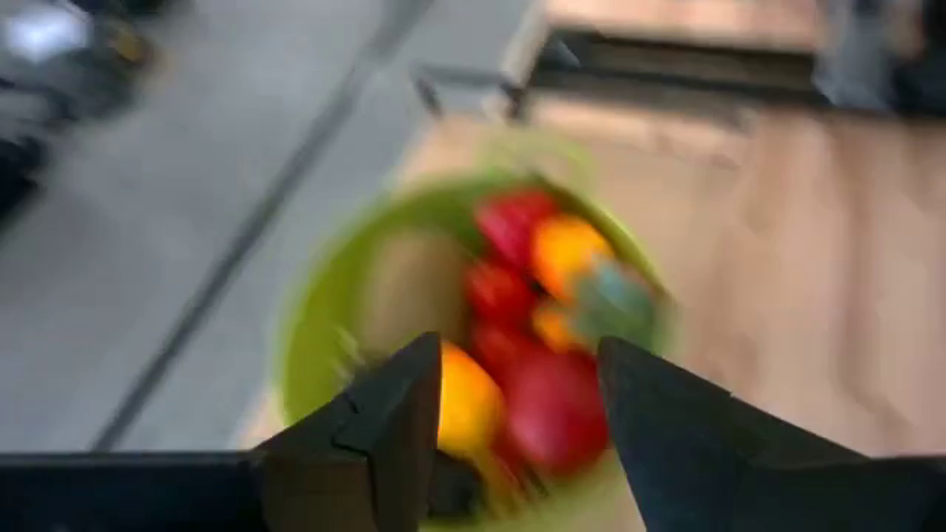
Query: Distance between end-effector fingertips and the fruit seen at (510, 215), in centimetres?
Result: 9.7 cm.
